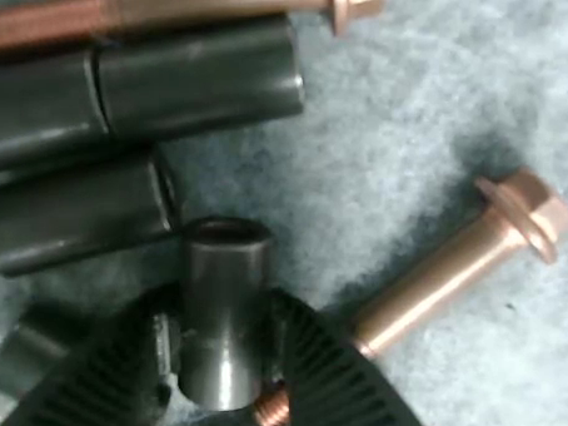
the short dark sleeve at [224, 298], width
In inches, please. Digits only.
0.6
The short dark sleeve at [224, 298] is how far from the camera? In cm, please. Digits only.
9.9
